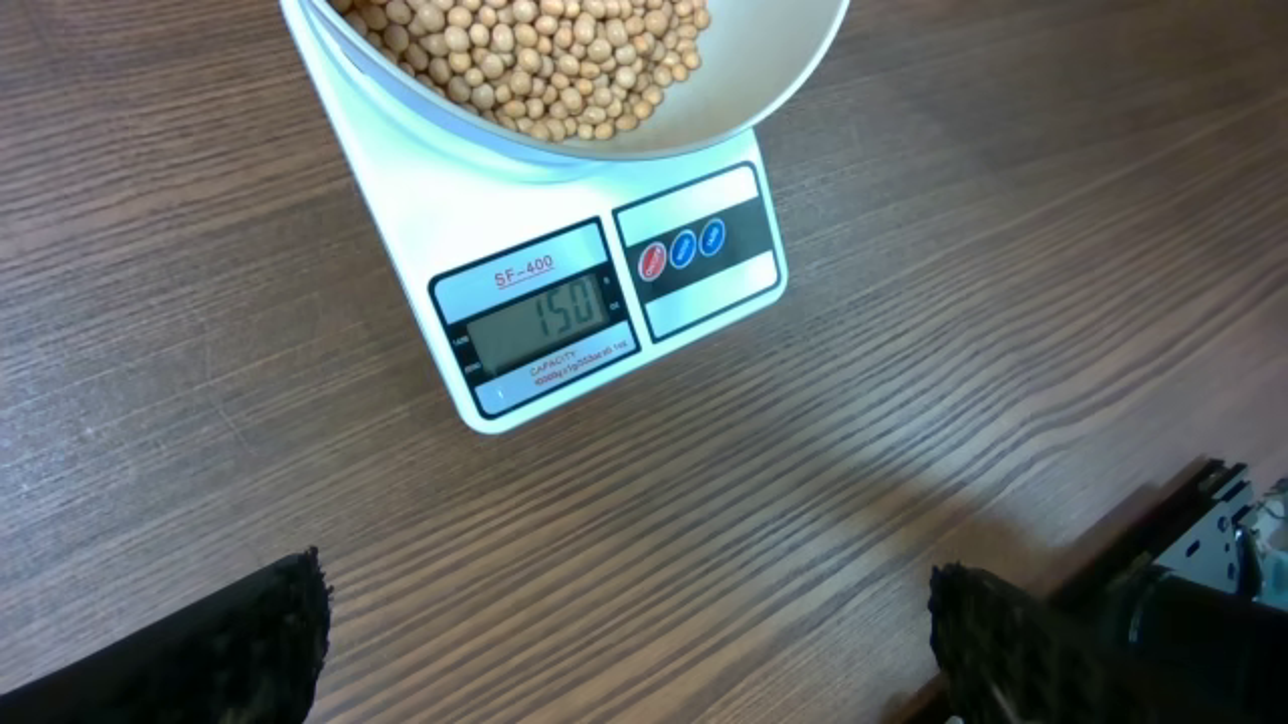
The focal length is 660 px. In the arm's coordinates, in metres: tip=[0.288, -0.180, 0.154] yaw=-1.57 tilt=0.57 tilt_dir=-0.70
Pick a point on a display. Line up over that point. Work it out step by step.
Display: pixel (526, 330)
Going straight down, the gripper lands at: (474, 437)
Error right in the picture ~ 0.015 m
Error up in the picture ~ 0.042 m
Picture right, in the arm's axes = (cos(yaw), sin(yaw)) = (cos(-1.57), sin(-1.57)) = (0.001, -1.000)
Picture up, in the arm's axes = (-sin(yaw), cos(yaw)) = (1.000, 0.001)
Move = error right * picture right + error up * picture up = 0.015 * (0.001, -1.000) + 0.042 * (1.000, 0.001) = (0.042, -0.015) m
Target = tip + move = (0.288, -0.180) + (0.042, -0.015) = (0.330, -0.195) m
Distance to move = sqrt(0.042**2 + (-0.015)**2) = 0.045 m
Lined up before the move (within 0.02 m)? 0.045 >= 0.02, so no
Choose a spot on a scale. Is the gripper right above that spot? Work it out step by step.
Scale: pixel (578, 262)
Going straight down, the gripper lands at: (474, 437)
Error right in the picture ~ 0.034 m
Error up in the picture ~ 0.067 m
Picture right, in the arm's axes = (cos(yaw), sin(yaw)) = (cos(-1.57), sin(-1.57)) = (0.001, -1.000)
Picture up, in the arm's axes = (-sin(yaw), cos(yaw)) = (1.000, 0.001)
Move = error right * picture right + error up * picture up = 0.034 * (0.001, -1.000) + 0.067 * (1.000, 0.001) = (0.067, -0.034) m
Target = tip + move = (0.288, -0.180) + (0.067, -0.034) = (0.355, -0.214) m
Distance to move = sqrt(0.067**2 + (-0.034)**2) = 0.075 m
Lined up (within 0.02 m)? 0.075 >= 0.02, so no
